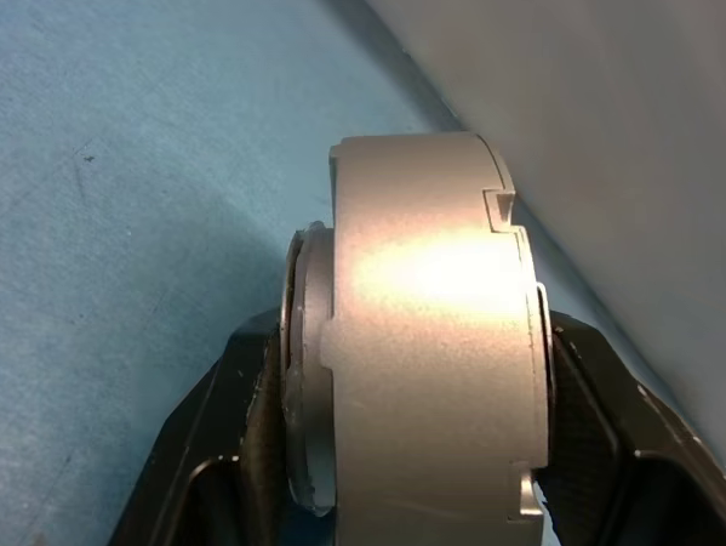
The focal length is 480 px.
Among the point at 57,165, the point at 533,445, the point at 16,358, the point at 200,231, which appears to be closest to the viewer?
the point at 533,445

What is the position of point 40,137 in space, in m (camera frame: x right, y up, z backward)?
(-0.082, 0.034, -0.120)

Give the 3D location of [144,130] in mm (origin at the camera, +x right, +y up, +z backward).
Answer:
(-68, 44, -148)

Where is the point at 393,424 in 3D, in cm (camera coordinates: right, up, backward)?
(0.4, -2.1, -6.7)

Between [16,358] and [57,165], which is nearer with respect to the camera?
[16,358]

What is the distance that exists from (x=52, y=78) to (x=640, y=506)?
166 millimetres

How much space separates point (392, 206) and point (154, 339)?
2.72 inches

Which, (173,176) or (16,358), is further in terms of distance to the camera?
(173,176)

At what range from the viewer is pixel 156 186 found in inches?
5.45

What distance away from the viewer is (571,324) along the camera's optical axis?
0.081m

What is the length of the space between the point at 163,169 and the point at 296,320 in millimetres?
92

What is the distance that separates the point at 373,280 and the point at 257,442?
28mm

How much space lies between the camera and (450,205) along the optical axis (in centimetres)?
8.0

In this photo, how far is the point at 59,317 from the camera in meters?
0.101

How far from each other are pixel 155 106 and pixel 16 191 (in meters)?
0.061

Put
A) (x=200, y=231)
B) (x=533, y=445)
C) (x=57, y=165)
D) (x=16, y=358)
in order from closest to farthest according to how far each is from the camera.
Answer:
1. (x=533, y=445)
2. (x=16, y=358)
3. (x=57, y=165)
4. (x=200, y=231)

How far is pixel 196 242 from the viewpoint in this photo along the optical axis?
0.450 ft

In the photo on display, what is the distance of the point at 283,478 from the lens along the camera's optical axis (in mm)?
78

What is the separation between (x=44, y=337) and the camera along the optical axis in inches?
3.83

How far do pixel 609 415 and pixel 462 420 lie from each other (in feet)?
0.062

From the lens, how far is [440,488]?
0.218 ft

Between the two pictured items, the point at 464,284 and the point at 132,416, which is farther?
the point at 132,416

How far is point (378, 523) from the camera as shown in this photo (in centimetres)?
6.7
